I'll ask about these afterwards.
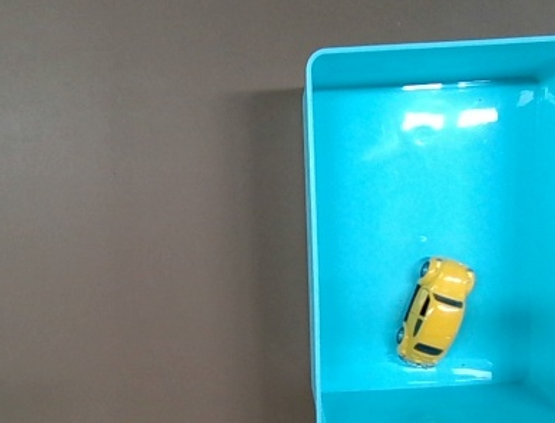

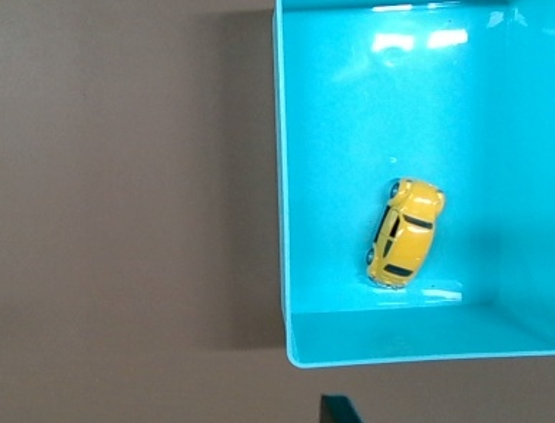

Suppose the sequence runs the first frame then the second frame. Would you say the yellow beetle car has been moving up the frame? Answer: Yes.
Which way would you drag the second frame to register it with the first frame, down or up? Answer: Down.
